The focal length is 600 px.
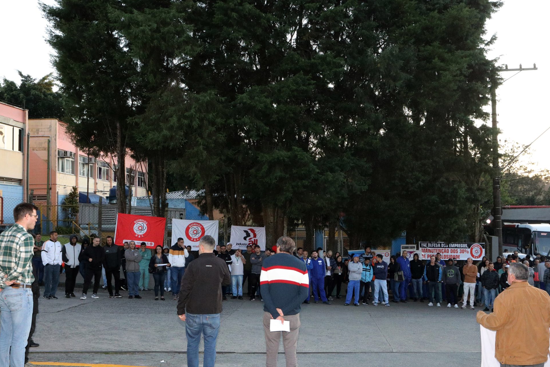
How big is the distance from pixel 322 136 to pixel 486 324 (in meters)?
15.6

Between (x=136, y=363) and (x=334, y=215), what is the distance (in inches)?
615

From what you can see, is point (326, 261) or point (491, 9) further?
point (491, 9)

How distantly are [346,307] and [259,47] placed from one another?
8.74 metres

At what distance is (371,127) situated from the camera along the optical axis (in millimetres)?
21303

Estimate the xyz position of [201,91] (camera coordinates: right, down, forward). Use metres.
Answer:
(-2.49, -3.10, 20.44)

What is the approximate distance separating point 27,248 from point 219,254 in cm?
1200

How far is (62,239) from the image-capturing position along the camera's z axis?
98.3 feet

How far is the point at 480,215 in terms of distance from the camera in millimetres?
26456

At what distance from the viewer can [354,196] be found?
2286 cm

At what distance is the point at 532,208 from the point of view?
4621 cm

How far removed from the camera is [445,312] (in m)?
17.4

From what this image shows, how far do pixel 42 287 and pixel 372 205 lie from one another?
11.9 meters

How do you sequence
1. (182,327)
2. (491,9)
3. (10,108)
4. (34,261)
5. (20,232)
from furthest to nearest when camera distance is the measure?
(10,108) → (491,9) → (34,261) → (182,327) → (20,232)

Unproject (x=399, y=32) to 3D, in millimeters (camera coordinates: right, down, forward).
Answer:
(4578, -5549, 22178)

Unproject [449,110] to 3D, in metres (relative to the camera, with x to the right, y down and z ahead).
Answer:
(6.59, -2.75, 22.66)

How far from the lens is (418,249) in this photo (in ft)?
70.8

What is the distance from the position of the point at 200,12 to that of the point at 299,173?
646cm

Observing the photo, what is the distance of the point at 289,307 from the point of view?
6744 millimetres

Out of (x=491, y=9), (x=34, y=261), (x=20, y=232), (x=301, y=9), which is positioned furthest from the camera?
(x=491, y=9)

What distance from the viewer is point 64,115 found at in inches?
931

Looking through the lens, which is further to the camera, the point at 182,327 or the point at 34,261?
the point at 34,261
